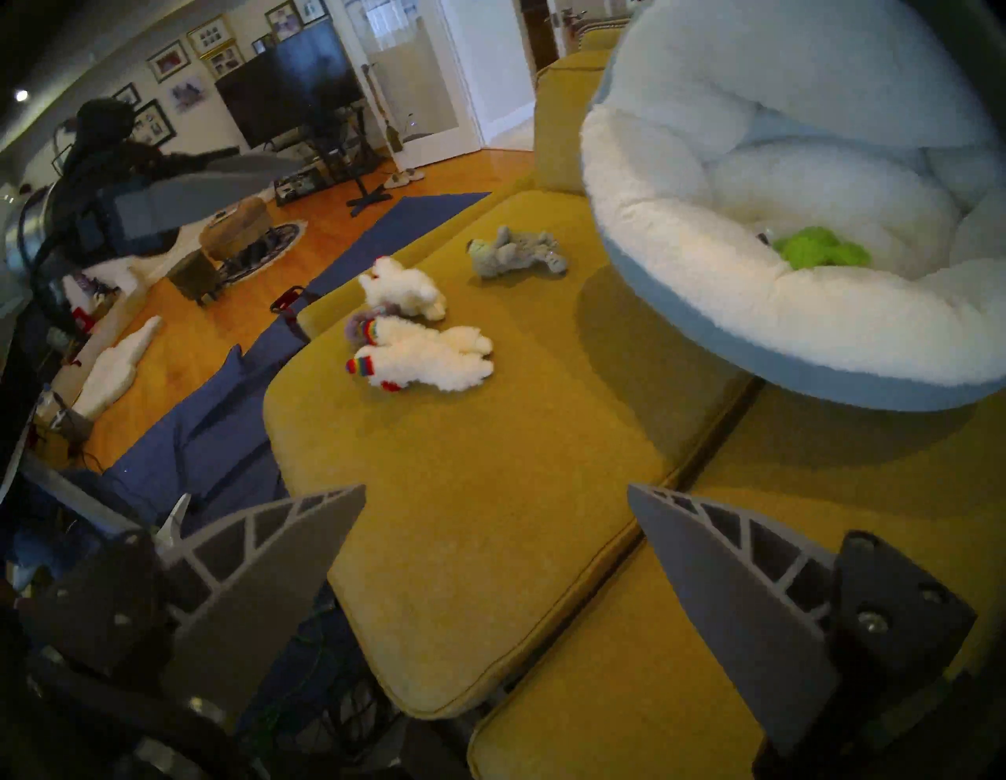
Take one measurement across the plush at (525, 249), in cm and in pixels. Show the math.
Real size ~ 12.7 cm
Edge pixels: (468, 253), (558, 248)
Size in pixels = sqrt((558 - 468)**2 + (253 - 248)**2) = 90 px
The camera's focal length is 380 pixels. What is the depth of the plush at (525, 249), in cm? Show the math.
Distance from the camera = focal length * real size / size in pixels = 380 * 12.7 / 90 = 53.6 cm
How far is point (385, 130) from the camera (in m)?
3.13
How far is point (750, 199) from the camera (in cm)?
38.2
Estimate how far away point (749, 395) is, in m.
0.39
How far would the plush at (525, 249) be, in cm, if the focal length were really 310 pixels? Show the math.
Distance from the camera = focal length * real size / size in pixels = 310 * 12.7 / 90 = 43.7 cm
